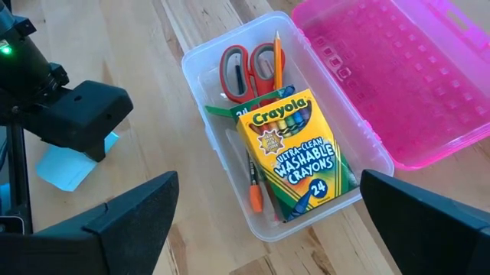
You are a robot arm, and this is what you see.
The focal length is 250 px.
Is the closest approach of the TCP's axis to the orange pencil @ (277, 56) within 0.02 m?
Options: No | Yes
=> No
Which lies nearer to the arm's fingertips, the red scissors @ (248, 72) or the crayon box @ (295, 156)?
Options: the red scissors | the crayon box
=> the crayon box
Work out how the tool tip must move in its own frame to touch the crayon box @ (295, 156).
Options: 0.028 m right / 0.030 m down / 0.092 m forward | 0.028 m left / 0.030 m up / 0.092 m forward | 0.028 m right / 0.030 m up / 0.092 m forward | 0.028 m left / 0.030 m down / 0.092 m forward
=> 0.028 m right / 0.030 m down / 0.092 m forward
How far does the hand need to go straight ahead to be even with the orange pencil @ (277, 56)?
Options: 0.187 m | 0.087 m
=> 0.187 m
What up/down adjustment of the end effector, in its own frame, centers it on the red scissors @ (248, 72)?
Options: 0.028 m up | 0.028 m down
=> 0.028 m up
